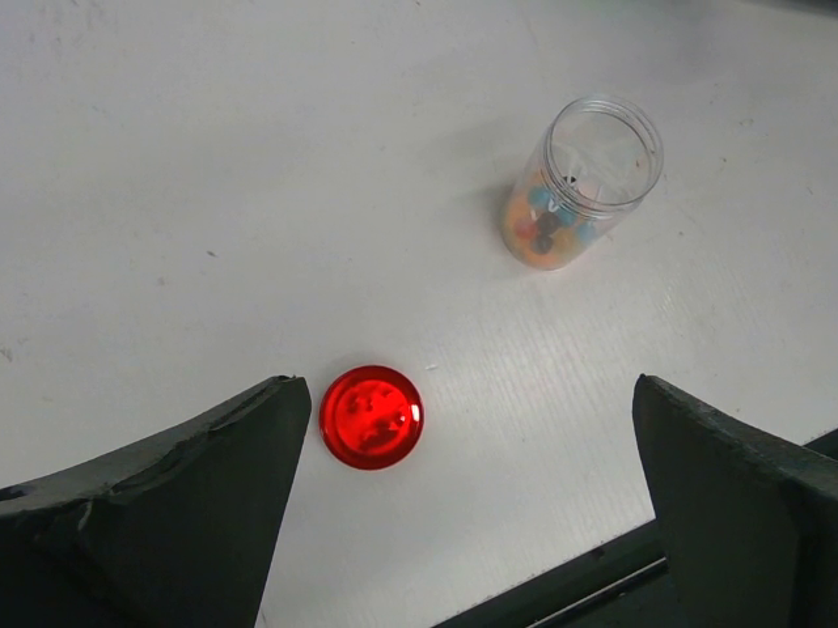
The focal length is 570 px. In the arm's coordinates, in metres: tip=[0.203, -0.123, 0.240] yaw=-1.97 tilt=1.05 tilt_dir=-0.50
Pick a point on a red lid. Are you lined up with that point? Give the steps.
Red lid: pixel (369, 412)
Going straight down, the gripper lands at: (414, 403)
Error right in the picture ≈ -0.028 m
Error up in the picture ≈ -0.005 m
Picture right, in the arm's axes = (cos(yaw), sin(yaw)) = (cos(-1.97), sin(-1.97)) = (-0.389, -0.921)
Picture up, in the arm's axes = (-sin(yaw), cos(yaw)) = (0.921, -0.389)
Move = error right × picture right + error up × picture up = -0.028 × (-0.389, -0.921) + (-0.005) × (0.921, -0.389) = (0.006, 0.028) m
Target = tip + move = (0.203, -0.123) + (0.006, 0.028) = (0.209, -0.095) m
Length of the move = √(0.006² + 0.028²) = 0.029 m
Lined up (within 0.02 m)? 0.029 ≥ 0.02, so no
